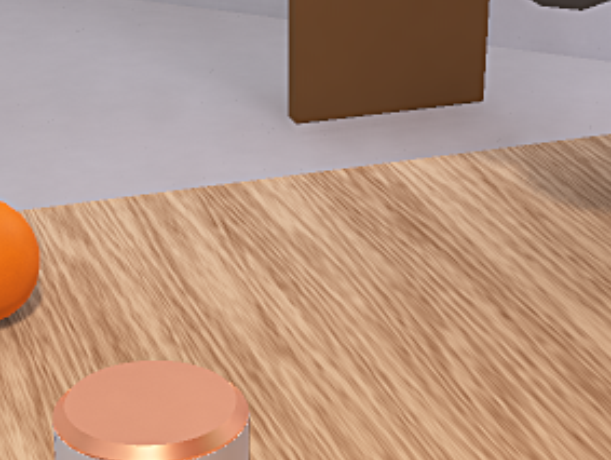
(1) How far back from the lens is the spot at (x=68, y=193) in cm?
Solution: 296.3 centimetres
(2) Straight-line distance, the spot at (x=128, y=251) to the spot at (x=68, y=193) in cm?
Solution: 204.0 centimetres
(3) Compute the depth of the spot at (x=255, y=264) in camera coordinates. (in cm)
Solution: 93.6 centimetres
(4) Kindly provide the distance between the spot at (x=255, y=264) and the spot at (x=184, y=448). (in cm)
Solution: 41.9 centimetres
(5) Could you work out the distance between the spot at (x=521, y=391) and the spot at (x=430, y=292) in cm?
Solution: 11.7 centimetres
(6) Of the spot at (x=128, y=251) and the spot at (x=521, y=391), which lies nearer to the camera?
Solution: the spot at (x=521, y=391)
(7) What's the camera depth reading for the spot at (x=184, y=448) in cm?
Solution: 52.1 centimetres
